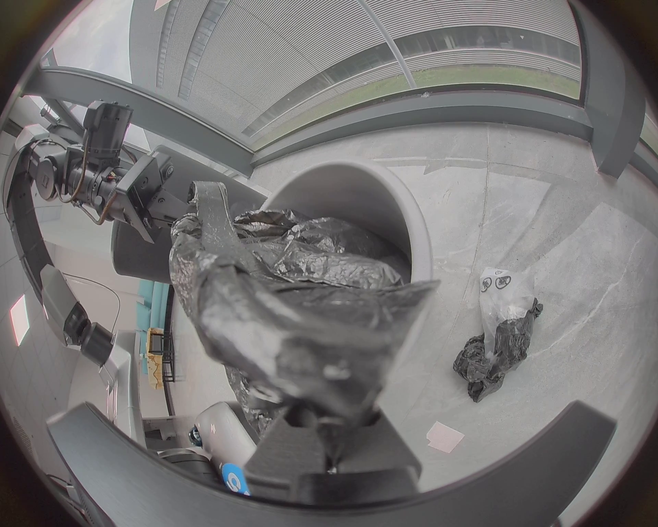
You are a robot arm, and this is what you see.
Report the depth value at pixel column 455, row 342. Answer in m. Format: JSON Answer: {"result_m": 0.236}
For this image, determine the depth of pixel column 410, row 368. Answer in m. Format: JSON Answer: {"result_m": 0.272}
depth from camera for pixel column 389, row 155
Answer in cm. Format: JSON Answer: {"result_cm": 38.2}
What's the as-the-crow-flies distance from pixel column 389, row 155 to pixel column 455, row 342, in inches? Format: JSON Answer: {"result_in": 16.7}
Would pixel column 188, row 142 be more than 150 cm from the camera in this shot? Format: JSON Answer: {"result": false}
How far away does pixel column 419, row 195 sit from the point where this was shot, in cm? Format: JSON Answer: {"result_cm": 31.9}
